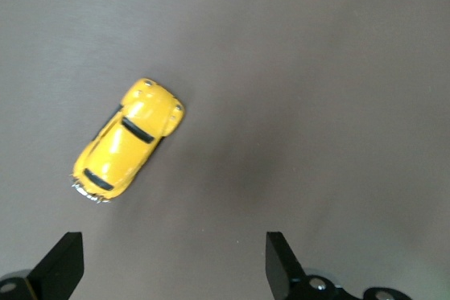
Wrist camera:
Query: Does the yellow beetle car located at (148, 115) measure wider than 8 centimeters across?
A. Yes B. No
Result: B. No
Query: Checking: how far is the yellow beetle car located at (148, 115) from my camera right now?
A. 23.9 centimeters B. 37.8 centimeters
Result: A. 23.9 centimeters
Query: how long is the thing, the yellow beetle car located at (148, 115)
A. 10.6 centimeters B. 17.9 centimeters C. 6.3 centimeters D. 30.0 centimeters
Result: A. 10.6 centimeters
